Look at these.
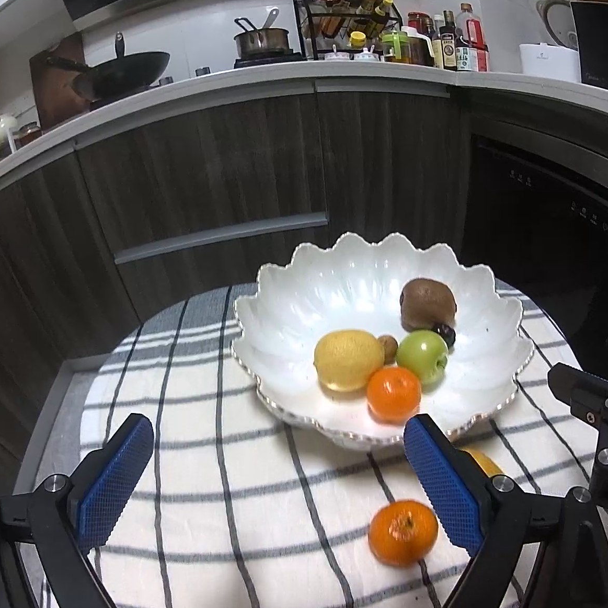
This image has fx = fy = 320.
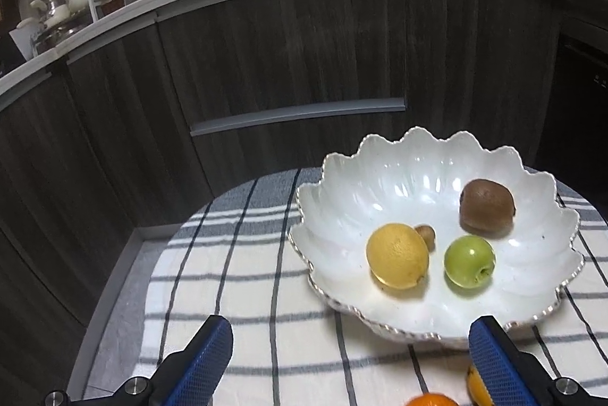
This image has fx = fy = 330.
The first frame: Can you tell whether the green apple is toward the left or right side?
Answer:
Right.
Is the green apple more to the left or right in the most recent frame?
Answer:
Right.
